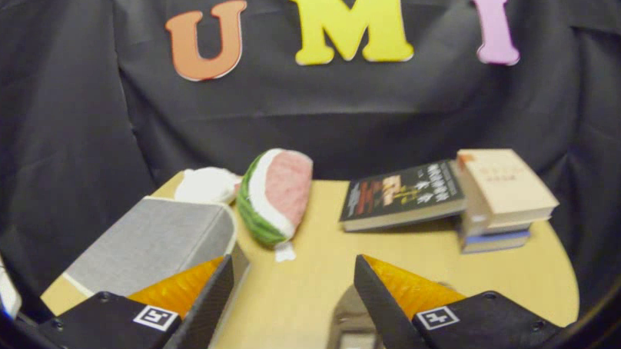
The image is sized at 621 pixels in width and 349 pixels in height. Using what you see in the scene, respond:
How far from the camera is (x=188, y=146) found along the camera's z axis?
0.902 meters

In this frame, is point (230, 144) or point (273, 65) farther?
point (230, 144)

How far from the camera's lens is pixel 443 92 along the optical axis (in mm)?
630

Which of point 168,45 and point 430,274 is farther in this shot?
point 168,45

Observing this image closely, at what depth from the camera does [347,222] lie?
501mm

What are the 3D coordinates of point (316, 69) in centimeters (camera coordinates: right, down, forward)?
(1.9, -35.9, 68.3)

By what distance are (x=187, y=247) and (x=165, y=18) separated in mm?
966

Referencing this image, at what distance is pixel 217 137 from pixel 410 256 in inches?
29.89

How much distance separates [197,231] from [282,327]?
0.217m

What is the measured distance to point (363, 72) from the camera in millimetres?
661

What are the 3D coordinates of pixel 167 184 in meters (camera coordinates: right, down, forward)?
(-0.499, 0.054, 0.771)

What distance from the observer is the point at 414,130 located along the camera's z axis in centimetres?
71.8

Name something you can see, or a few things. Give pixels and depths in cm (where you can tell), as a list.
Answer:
- dark book (403, 194): 49.3 cm
- grey shoe (352, 348)
- watermelon-slice plush (275, 194): 48.1 cm
- tan table (312, 252): 47.5 cm
- grey fabric storage box (154, 244): 28.2 cm

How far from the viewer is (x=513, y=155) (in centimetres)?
46.9

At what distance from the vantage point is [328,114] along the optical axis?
2.443ft

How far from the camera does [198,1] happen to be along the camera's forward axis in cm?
60.6

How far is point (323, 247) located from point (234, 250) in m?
0.182

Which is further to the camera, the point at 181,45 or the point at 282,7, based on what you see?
the point at 181,45
